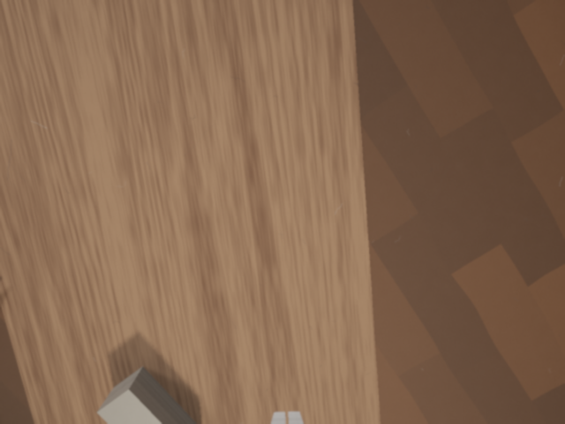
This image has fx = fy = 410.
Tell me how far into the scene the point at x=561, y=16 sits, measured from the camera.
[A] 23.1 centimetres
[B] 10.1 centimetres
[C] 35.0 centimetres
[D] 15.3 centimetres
A
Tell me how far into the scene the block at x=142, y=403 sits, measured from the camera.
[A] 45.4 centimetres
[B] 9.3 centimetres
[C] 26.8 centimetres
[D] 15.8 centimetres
C
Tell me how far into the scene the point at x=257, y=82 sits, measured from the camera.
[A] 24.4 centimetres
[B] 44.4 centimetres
A
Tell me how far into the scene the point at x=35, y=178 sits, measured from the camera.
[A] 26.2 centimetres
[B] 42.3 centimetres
A
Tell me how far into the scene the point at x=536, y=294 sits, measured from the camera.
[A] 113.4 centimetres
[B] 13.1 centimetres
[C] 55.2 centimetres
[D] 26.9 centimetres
D
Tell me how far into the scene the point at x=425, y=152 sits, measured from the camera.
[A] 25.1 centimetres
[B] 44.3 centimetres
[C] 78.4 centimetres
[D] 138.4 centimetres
A
